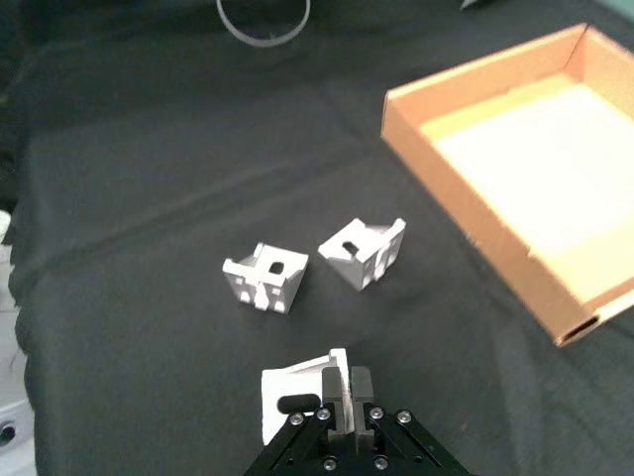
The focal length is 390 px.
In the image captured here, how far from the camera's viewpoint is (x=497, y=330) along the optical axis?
230 millimetres

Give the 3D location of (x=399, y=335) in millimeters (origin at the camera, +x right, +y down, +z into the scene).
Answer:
(49, 57, 230)

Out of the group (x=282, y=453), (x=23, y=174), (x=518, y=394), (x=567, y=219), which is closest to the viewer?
(x=282, y=453)

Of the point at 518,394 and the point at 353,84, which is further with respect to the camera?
the point at 353,84

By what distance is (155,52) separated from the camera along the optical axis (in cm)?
38.6

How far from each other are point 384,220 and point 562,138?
0.172m

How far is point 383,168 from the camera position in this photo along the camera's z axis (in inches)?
11.83

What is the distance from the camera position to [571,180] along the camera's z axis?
0.290m

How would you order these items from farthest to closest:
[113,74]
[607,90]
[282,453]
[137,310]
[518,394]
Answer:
[113,74]
[607,90]
[137,310]
[518,394]
[282,453]

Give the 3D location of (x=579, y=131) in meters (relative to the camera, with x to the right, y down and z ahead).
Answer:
(0.217, -0.089, 0.319)

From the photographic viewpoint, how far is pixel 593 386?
0.213 m

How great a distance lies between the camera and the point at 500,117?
12.93 inches

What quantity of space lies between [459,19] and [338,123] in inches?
8.33

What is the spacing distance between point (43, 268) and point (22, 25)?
31.9 centimetres

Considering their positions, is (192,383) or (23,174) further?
(23,174)

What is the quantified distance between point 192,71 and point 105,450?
0.317 metres

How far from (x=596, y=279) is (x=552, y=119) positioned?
0.152 meters

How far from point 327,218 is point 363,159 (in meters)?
0.064

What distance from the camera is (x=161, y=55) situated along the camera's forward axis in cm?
38.3

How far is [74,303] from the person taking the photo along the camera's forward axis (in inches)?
9.55

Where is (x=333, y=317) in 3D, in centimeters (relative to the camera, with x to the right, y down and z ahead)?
(1.0, 4.8, 23.6)

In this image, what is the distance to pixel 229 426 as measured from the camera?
20.5 centimetres

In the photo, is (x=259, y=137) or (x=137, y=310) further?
(x=259, y=137)
